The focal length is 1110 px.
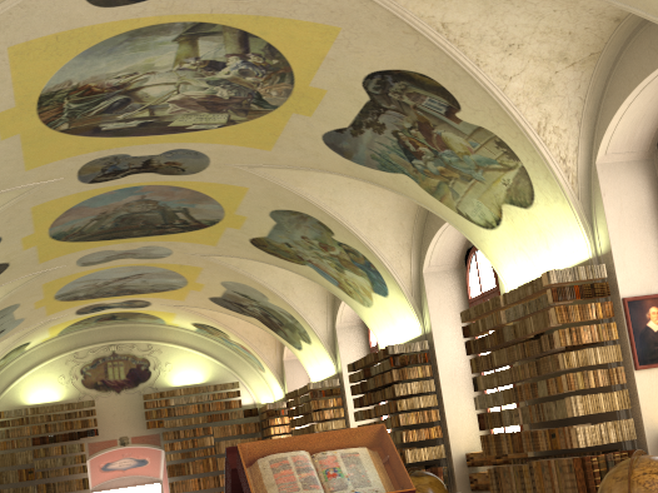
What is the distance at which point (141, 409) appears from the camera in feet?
127

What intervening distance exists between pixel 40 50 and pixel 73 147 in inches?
174

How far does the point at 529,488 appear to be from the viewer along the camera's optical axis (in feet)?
54.1

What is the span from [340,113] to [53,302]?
16.9m

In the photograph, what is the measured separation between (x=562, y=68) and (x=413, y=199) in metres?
5.05

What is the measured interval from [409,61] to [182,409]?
82.8 feet

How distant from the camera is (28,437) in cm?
3761

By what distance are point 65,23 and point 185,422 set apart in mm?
26171

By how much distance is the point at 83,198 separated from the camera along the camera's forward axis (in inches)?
854

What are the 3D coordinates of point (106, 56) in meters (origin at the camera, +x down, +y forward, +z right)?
(-2.54, 14.97, -2.98)

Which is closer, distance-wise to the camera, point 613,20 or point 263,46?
point 613,20

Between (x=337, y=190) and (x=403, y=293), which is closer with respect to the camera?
(x=337, y=190)

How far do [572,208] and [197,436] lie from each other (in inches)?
975

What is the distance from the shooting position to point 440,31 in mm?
14225

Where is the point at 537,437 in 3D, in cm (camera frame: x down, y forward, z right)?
(276, 1600, 301)

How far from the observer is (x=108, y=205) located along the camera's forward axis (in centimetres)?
2280

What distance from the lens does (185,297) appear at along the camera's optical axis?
33.9 metres

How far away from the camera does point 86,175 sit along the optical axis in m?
20.2

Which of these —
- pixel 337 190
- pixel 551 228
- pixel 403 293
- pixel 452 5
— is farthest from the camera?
pixel 403 293

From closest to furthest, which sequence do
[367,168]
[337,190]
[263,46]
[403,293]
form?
[263,46]
[367,168]
[337,190]
[403,293]

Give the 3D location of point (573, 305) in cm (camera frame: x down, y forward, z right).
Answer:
(81, 1509, 331)

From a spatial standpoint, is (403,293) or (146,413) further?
(146,413)

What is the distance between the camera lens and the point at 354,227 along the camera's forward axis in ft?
73.6
